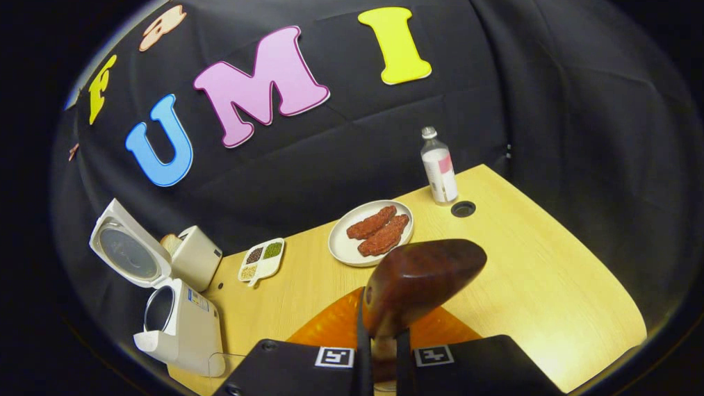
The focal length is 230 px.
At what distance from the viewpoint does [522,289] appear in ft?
0.775

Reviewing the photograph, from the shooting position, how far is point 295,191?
690mm

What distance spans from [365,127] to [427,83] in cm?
24.6

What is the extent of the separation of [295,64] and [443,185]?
1.738ft

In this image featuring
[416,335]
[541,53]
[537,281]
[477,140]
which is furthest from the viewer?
[477,140]

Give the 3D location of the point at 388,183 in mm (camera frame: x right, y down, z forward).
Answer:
(118, -54, 710)

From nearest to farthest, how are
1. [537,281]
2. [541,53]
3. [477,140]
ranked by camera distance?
[537,281]
[541,53]
[477,140]

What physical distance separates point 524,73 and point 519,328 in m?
0.779

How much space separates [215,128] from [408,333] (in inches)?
28.27

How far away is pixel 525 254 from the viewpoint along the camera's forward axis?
28.1 cm

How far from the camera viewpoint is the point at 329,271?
464 mm

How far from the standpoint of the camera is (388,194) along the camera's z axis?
2.401ft

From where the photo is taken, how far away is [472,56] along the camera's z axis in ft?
1.675

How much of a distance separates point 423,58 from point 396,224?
548mm

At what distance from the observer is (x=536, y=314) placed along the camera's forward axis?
0.189 meters

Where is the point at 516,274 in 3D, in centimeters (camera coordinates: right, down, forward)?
(25.3, 14.2, 26.4)

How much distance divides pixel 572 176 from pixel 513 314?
23.59 inches

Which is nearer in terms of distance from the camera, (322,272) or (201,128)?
(322,272)

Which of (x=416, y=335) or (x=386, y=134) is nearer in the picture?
(x=416, y=335)

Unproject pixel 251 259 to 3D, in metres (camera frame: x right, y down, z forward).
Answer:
(-0.305, 0.208, 0.602)

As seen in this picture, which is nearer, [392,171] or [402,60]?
[402,60]

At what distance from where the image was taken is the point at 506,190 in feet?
1.384

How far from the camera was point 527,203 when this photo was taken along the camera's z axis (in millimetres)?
362
